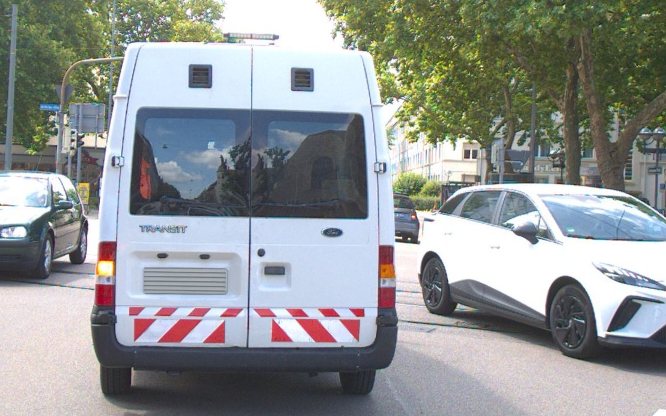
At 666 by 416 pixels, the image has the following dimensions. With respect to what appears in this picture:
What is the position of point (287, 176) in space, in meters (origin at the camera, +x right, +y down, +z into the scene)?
(-0.40, -0.26, 8.46)

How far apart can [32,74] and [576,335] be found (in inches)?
1761

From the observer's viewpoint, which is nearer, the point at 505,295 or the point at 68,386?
the point at 68,386

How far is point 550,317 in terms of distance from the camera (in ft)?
30.8

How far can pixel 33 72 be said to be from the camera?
161 feet

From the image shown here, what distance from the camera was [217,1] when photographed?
257 feet

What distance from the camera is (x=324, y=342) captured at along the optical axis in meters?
6.00

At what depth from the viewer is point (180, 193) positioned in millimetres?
8086

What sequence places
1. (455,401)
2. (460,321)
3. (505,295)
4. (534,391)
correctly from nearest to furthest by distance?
(455,401) < (534,391) < (505,295) < (460,321)

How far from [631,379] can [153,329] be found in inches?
162

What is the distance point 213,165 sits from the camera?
8291 mm

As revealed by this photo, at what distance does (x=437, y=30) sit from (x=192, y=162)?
2872cm

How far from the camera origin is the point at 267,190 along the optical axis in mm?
8428

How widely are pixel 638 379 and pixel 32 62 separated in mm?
44810

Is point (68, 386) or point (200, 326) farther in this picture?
point (68, 386)

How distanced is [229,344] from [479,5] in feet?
80.2

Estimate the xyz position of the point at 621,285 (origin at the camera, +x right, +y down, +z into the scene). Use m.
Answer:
(2.52, 0.64, 8.62)

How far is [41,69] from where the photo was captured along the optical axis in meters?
49.5

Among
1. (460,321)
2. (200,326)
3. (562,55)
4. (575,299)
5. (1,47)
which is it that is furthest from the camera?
(1,47)

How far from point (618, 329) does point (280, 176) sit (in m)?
3.21

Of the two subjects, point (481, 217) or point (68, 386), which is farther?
point (481, 217)

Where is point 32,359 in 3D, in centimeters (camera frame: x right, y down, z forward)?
(-247, 119, 792)

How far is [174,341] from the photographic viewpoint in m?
5.84
